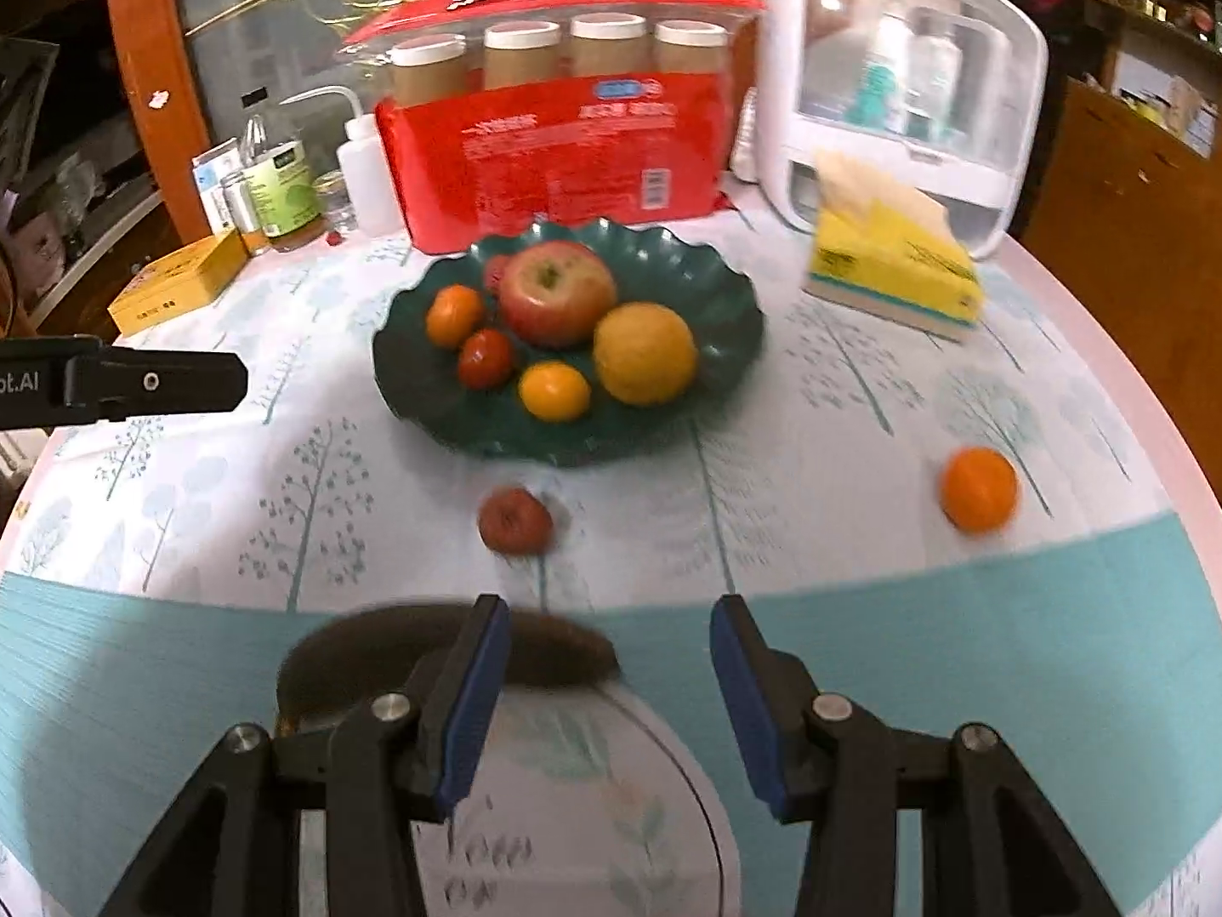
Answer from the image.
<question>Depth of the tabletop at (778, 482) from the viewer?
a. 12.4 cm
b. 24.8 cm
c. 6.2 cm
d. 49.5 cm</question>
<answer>b.</answer>
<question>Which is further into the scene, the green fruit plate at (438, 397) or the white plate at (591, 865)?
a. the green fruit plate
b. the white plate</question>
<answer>a.</answer>
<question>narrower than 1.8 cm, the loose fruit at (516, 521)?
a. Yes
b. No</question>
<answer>b.</answer>
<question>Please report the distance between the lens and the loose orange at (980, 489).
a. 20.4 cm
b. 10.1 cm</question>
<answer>a.</answer>
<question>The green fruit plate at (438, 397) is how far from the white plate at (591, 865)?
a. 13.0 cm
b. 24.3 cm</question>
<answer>b.</answer>
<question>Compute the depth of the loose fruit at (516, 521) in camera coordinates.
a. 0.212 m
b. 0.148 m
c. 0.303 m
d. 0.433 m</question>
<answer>a.</answer>
